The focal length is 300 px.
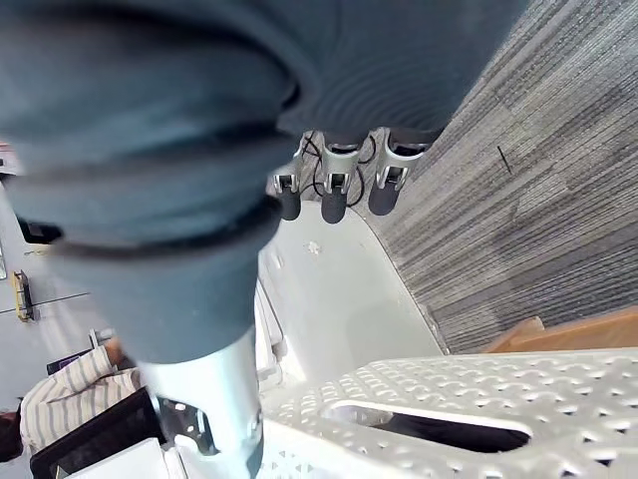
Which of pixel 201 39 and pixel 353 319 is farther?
pixel 353 319

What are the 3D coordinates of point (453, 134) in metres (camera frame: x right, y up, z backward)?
(0.274, 0.225, -0.584)

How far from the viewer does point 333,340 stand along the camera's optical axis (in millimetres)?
538

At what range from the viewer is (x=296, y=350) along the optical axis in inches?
19.39

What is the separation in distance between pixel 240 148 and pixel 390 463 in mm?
146

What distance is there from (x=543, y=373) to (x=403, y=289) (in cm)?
57.4

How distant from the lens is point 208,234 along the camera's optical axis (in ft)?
0.175

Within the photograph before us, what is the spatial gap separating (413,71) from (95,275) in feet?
0.225

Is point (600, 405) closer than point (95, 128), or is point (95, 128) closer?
point (95, 128)

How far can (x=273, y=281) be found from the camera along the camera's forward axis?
536 mm

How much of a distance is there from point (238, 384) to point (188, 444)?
1.5 centimetres

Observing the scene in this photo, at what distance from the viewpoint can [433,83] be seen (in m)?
0.065

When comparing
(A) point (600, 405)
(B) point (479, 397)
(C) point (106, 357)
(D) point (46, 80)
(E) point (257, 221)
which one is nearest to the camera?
(D) point (46, 80)

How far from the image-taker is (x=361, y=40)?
0.050 metres

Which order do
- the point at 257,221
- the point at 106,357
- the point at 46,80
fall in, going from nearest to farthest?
the point at 46,80 → the point at 257,221 → the point at 106,357

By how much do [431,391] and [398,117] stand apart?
17.0 centimetres

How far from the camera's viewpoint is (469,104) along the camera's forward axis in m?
0.551

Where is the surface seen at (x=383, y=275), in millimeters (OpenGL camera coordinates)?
(171, -58, -717)

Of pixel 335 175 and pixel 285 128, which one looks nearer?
pixel 285 128

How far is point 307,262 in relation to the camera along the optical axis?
0.606 meters

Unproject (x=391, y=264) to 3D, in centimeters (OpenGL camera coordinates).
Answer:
(19.8, -3.3, -74.8)

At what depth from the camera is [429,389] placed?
18.8cm

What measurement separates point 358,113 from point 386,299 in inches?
25.45
